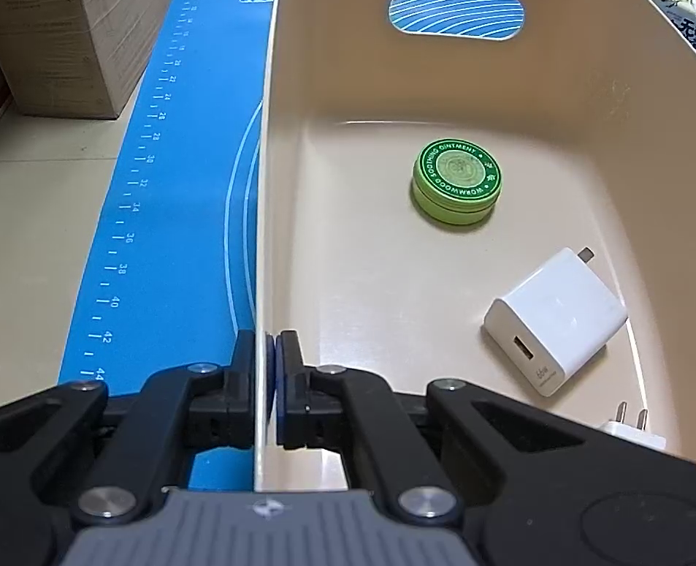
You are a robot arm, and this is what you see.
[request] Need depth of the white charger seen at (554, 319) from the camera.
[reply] 22.7 centimeters.
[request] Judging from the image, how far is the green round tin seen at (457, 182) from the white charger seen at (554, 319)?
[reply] 9.2 centimeters.
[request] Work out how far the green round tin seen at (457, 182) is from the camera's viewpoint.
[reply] 27.8 centimeters.
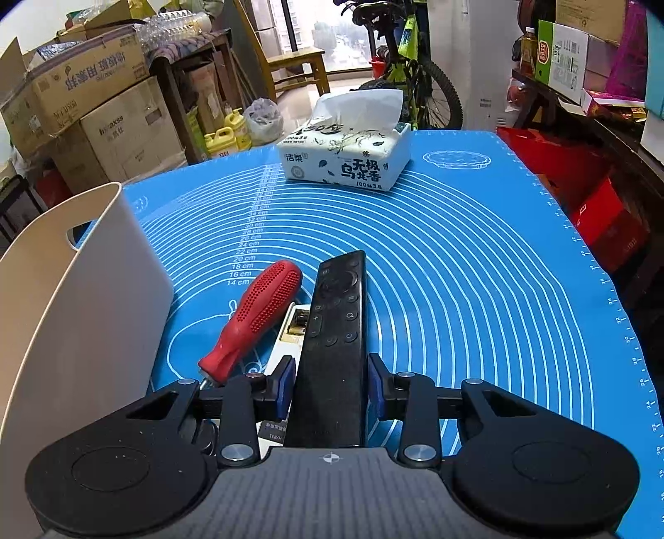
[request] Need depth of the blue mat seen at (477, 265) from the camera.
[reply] 23.4 centimeters.
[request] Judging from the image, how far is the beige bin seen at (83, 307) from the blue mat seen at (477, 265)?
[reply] 28.0 centimeters.
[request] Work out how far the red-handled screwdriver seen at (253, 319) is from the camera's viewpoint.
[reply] 20.2 centimeters.
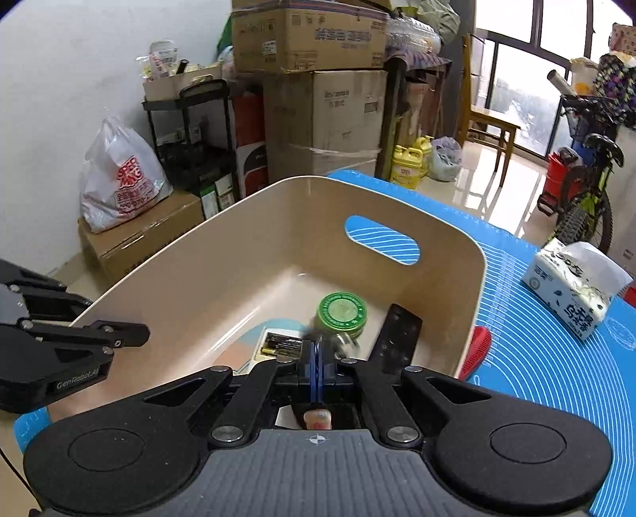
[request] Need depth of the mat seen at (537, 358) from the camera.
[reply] 25.9 centimeters.
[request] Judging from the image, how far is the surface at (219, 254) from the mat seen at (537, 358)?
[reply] 35.0 centimeters.
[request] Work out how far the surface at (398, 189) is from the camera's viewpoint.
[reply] 50.5 centimeters.
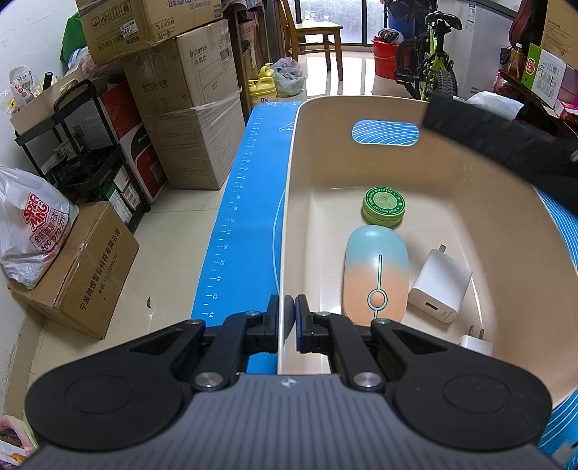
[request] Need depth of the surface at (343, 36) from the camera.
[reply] 234.7 centimeters.
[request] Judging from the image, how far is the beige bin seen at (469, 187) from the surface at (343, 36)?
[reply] 303.6 centimeters.
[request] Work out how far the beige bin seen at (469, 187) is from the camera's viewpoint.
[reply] 24.9 centimeters.
